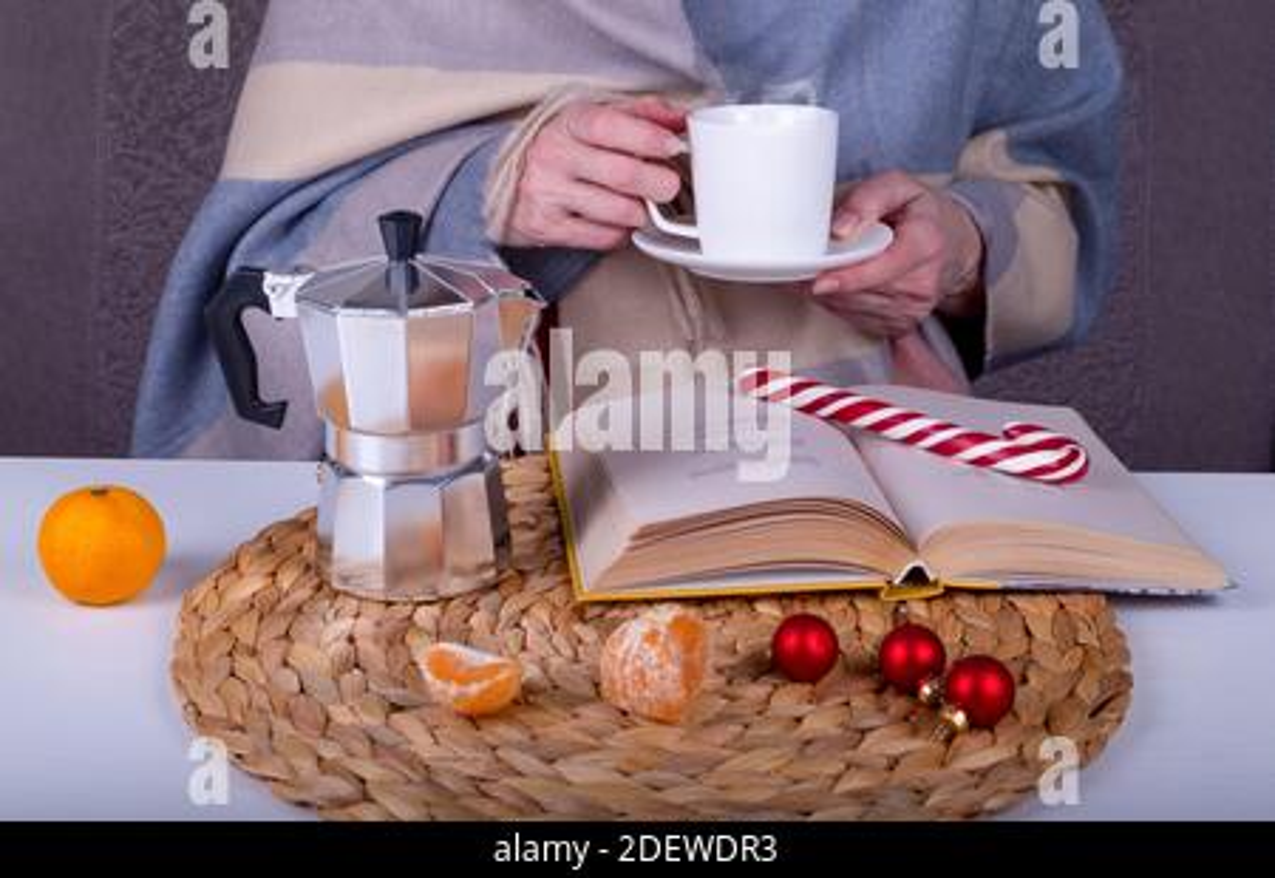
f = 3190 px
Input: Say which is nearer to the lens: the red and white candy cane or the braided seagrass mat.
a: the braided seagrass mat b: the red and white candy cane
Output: a
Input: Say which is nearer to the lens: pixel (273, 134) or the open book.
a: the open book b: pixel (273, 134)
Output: a
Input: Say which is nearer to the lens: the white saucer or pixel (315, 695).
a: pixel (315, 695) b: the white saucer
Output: a
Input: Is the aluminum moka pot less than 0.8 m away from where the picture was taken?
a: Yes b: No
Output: b
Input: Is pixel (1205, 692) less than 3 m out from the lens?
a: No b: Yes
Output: b
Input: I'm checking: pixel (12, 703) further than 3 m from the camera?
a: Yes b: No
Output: b
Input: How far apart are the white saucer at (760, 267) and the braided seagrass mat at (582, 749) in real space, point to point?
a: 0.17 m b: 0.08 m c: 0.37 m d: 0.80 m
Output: c
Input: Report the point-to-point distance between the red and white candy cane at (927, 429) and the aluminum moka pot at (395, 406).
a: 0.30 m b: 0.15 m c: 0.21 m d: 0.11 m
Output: a
